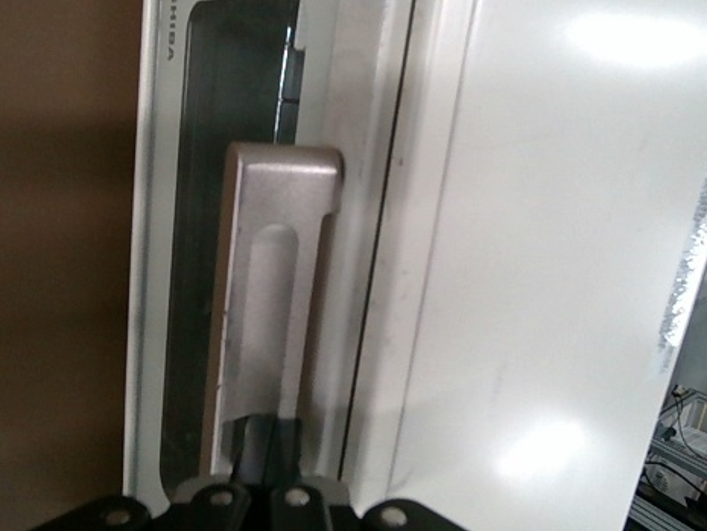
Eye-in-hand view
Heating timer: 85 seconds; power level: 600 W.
Would point (642, 315) be farther from the viewpoint than the cream-white oven @ (569, 225)? Write 1 for yes and 0 for no.
Answer:
1
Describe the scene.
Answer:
A white appliance with a dark window and a metallic handle fills most of the view, seen up close. Black gripper parts reach in from the bottom edge near the handle. A plain brown area is on the left, and some cables and metal framing show at the lower right.
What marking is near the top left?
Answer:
There is dark, partly cut-off lettering that appears to read "HIBA", turned sideways.
depth of the oven door @ (168, 177)
Answer:
~25.2 cm
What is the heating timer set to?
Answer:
The heating timer is set to 85 seconds.
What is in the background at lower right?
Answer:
The background there shows metal framing and dark cables, like a workshop or lab.
